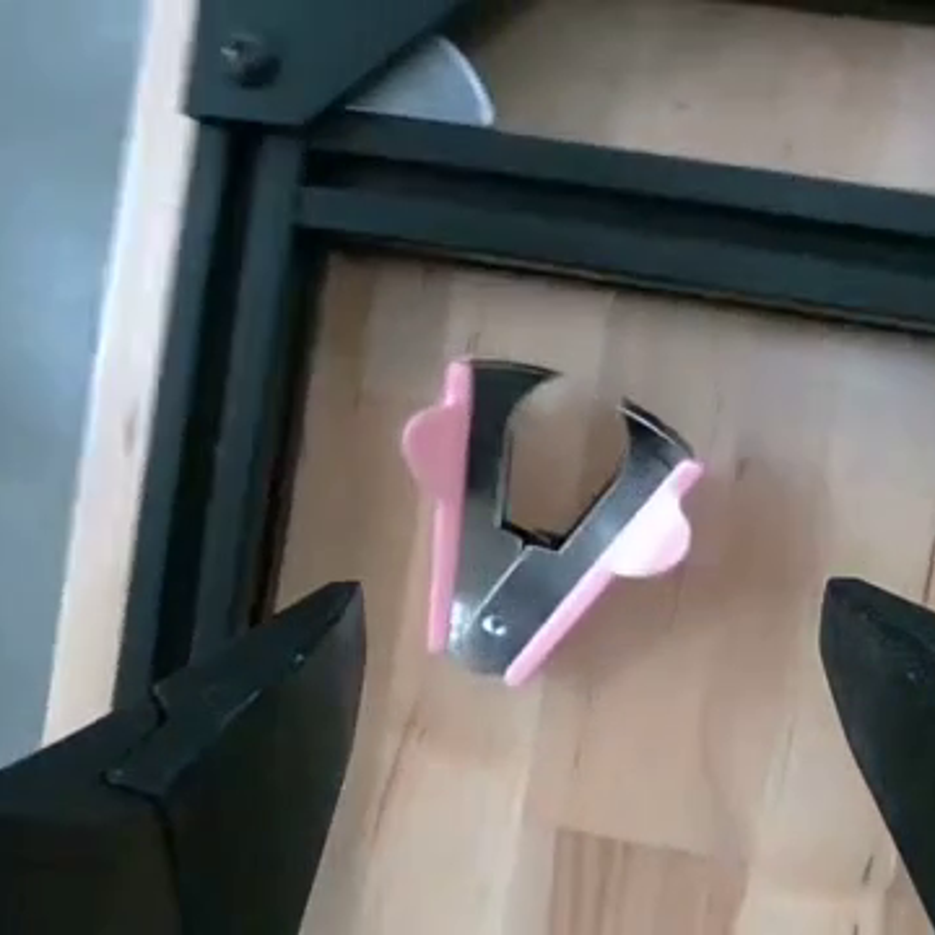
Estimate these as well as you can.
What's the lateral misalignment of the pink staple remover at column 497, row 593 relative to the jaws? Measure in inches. 0.6 in left
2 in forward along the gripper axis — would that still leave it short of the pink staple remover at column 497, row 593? nope
